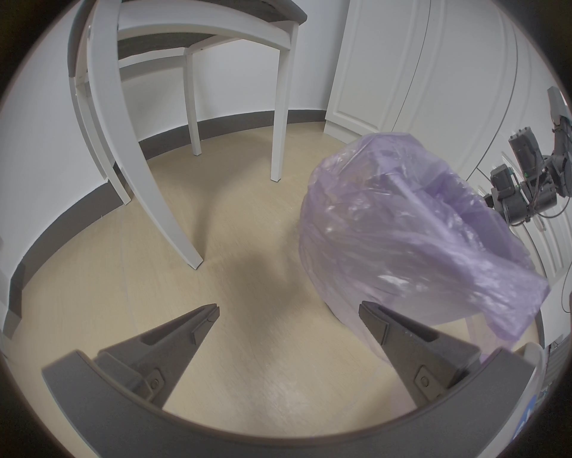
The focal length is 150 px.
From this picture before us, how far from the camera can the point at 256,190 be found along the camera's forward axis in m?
0.433

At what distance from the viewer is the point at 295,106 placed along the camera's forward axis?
0.826m

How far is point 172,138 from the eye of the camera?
0.530 meters

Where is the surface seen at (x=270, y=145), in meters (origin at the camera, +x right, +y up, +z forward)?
(-0.064, 0.382, 0.642)

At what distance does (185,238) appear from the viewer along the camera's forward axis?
0.214 metres

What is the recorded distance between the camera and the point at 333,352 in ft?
0.687

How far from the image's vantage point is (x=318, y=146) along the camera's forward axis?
69.4 centimetres

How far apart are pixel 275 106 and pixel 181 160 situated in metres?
0.441

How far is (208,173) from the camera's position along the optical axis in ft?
1.525

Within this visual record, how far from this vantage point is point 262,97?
66.2cm

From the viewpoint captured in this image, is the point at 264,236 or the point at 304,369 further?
the point at 264,236

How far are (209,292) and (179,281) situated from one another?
0.218ft

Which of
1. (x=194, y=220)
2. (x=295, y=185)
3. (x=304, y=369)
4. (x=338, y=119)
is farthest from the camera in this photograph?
(x=338, y=119)

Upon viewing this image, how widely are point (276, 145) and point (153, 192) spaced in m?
0.329

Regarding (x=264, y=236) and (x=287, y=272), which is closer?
(x=287, y=272)

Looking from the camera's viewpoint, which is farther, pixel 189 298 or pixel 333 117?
pixel 333 117

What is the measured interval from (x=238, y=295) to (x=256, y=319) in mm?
52

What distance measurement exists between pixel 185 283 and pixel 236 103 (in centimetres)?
81.3

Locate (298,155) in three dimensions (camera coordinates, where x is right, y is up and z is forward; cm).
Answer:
(5.6, 31.3, 60.5)

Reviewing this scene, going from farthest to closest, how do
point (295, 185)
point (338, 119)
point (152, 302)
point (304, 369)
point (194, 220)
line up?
point (338, 119) → point (295, 185) → point (194, 220) → point (152, 302) → point (304, 369)

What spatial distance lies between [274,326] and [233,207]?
0.940ft

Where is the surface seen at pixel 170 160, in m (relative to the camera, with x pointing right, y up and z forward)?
(-0.465, 0.283, 0.506)

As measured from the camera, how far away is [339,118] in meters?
0.714
